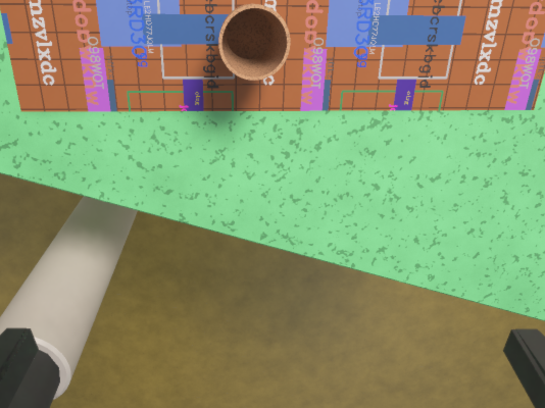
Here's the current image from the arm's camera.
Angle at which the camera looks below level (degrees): 65 deg
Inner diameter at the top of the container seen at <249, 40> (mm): 39 mm
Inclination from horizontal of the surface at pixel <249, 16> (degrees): 0 deg
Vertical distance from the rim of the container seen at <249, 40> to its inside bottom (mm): 63 mm
